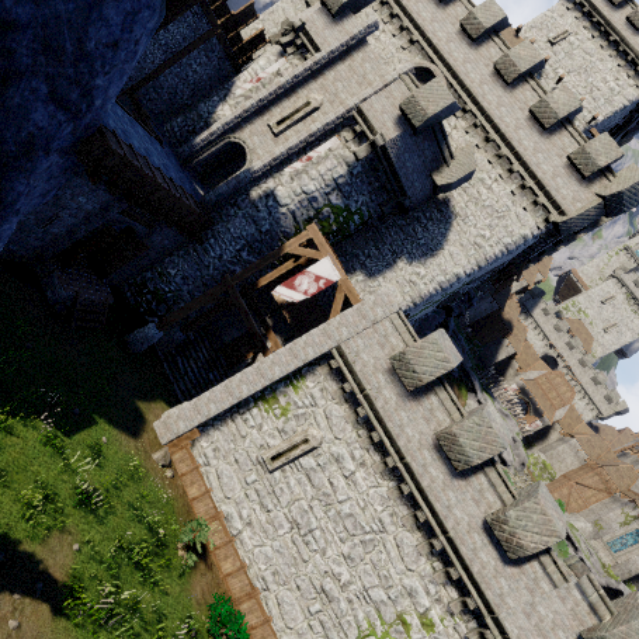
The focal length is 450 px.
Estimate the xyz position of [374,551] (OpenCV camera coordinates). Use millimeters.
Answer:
(1843, 8255, 17099)

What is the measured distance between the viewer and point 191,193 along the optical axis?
19647 mm

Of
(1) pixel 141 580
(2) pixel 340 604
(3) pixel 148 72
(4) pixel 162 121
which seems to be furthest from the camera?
(4) pixel 162 121

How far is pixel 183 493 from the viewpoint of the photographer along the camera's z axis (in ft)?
58.1

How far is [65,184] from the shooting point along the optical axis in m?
12.8

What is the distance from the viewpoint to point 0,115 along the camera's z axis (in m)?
8.72

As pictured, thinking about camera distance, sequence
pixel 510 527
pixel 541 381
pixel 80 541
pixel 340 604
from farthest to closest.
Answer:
pixel 541 381
pixel 340 604
pixel 510 527
pixel 80 541

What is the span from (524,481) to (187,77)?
5316 centimetres

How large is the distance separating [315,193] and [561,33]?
28450 millimetres

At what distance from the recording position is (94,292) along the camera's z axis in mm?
17236

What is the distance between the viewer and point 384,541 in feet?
56.0

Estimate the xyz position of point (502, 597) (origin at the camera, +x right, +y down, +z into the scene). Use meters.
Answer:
(5.79, 8.95, 16.03)

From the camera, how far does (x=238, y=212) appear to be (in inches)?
820

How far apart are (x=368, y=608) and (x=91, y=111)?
60.8 ft

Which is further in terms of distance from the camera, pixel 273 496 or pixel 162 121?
pixel 162 121

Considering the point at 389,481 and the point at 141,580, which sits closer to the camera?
the point at 141,580

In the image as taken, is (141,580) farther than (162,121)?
No

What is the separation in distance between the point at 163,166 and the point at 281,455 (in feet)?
40.8

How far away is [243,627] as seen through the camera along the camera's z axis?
641 inches

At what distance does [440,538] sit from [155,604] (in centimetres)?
949

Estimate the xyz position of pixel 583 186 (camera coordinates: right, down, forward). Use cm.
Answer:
(1233, -643, 2241)

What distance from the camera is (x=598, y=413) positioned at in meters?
73.1

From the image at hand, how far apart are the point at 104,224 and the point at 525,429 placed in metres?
53.7
